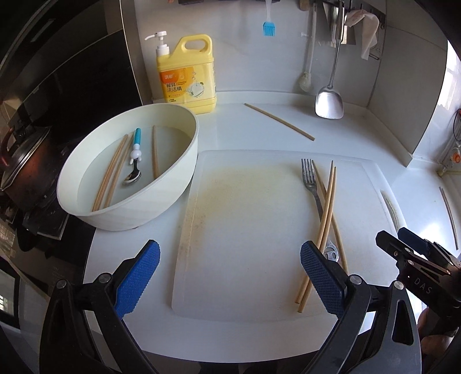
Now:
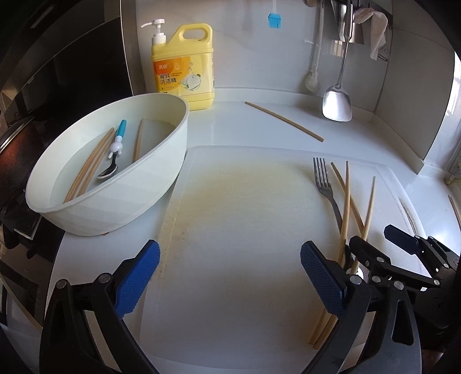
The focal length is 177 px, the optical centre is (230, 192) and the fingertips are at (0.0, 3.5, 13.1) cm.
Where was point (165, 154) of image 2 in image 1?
[184, 164]
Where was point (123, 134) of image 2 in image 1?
[139, 142]
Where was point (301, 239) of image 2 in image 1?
[291, 229]
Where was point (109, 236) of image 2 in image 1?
[139, 229]
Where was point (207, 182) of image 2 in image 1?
[216, 182]
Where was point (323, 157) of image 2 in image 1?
[311, 157]
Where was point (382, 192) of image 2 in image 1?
[364, 185]
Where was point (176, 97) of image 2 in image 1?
[184, 108]
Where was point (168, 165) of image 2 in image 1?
[186, 171]
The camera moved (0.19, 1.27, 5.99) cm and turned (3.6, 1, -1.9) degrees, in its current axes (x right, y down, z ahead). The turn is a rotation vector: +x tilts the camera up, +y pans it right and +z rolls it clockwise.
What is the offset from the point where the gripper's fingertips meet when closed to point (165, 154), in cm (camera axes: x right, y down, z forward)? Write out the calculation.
Same point in image 1: (184, 164)
Lens distortion: small
With the camera's turn undone = (184, 164) rotated by (-3.6, -1, 1.9) degrees = (182, 174)
Parallax in y = 174 − 154 = 20 px
Pixels from centre = 174 − 192 = -18 px
Depth = (focal length × move down − pixels from centre × move ahead) ÷ parallax = (177 × 1.27 − (-18) × 5.99) ÷ 20 = (224.79 − (-107.82)) ÷ 20 = 332.61 ÷ 20 = 16.6 cm
Right of the camera ≈ -6.5 cm
Down from the camera ≈ -3.8 cm
From the fingertips = (right, down, depth) − fingertips = (-6.5, -3.8, 16.6) − (0.0, 3.5, 13.1) = (-6.5, -7.3, 3.5) cm
Would the fingertips close on that exact spot? no
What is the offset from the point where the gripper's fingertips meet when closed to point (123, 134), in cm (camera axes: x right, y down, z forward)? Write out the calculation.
Same point in image 1: (139, 142)
Lens distortion: too large to triangulate
Depth ≈ 25.5 cm
Right of the camera ≈ -18.7 cm
Down from the camera ≈ -10.1 cm
From the fingertips = (right, down, depth) − fingertips = (-18.7, -10.1, 25.5) − (0.0, 3.5, 13.1) = (-18.7, -13.6, 12.4) cm
Would the fingertips close on that exact spot? no
